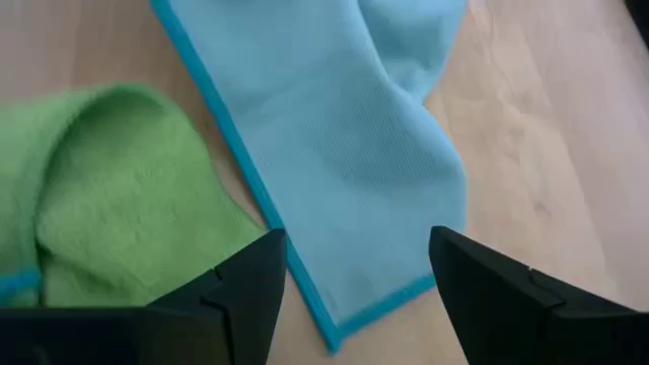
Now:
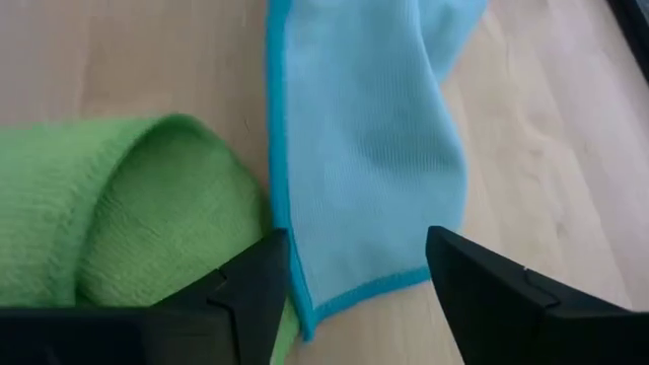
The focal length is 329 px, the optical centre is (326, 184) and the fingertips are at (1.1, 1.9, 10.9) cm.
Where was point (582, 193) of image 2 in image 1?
[567, 172]
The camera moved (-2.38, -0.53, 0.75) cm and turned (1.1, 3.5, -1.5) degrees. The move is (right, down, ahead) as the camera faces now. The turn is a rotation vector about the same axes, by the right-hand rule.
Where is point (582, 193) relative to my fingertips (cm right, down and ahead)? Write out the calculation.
Match in image 1: (567, 172)
Lens distortion: small
With the camera's turn undone = (567, 172) rotated by (-1.1, -3.5, 1.5) degrees = (537, 184)
Disparity in x = 537 - 582 = -45 px
Pixels from centre = 537 - 326 = 211 px
Depth = (focal length × move right - pixels from centre × move ahead) / disparity = (329 × (-2.38) - 211 × 0.75) / (-45) = (-783.02 - 158.25) / (-45) = -941.27 / (-45) = 20.9 cm
Right of the camera ≈ 16.5 cm
Down from the camera ≈ 0.6 cm
From the fingertips = (right, down, depth) - fingertips = (16.5, 0.6, 20.9) - (1.1, 1.9, 10.9) = (15.4, -1.3, 10.0) cm
Between the fingers? no
